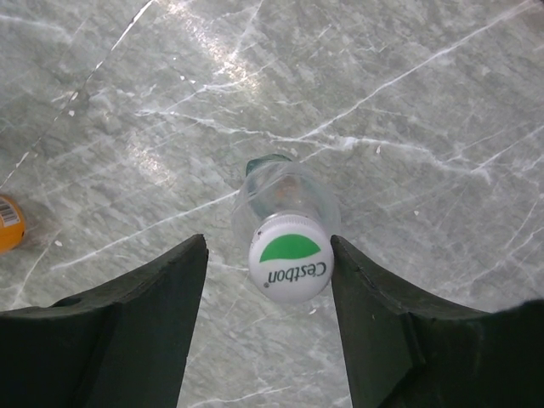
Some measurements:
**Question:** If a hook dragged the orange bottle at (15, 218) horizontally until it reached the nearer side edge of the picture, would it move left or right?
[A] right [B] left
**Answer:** [B]

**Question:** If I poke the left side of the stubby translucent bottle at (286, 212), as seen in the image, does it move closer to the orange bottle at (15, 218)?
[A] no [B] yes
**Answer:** [A]

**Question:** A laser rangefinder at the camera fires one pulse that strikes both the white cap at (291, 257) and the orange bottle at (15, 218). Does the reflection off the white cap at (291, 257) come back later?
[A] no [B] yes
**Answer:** [A]

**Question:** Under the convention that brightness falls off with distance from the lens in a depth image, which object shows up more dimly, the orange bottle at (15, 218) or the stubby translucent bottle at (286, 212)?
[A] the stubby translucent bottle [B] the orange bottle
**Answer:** [B]

